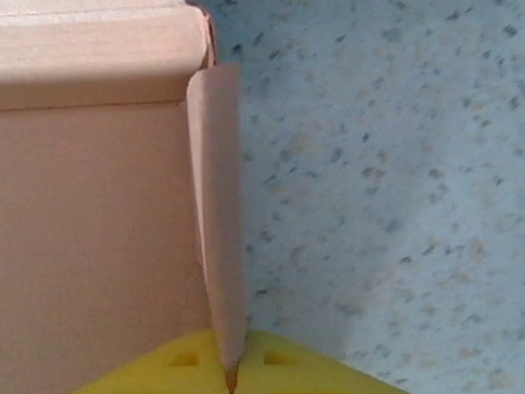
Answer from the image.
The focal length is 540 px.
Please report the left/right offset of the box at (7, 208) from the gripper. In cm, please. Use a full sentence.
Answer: The left/right gap between the gripper fingers and the box at (7, 208) measures 4.9 cm left.
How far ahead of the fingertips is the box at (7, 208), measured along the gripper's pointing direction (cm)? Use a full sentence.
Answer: Measured along the approach axis, the fingertips are short of the box at (7, 208) by 3.2 cm.
